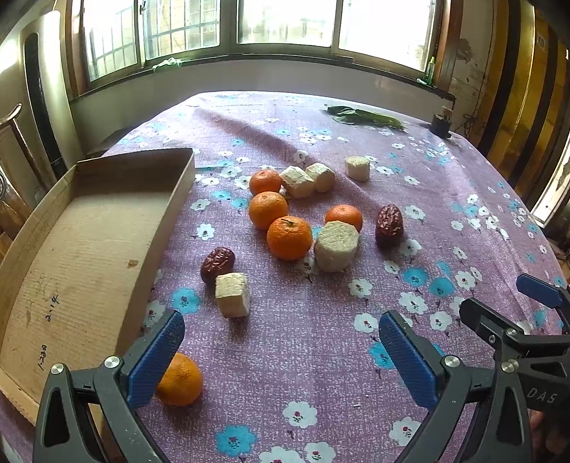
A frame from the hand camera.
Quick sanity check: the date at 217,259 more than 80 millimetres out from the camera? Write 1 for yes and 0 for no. 1
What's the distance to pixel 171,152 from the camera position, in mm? Roughly 247 millimetres
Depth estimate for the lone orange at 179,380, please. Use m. Roughly 0.096 metres
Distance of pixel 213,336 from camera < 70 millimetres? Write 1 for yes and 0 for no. 0
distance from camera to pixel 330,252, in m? Roughly 0.164 metres
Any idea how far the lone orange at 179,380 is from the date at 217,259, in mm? Roughly 90 millimetres
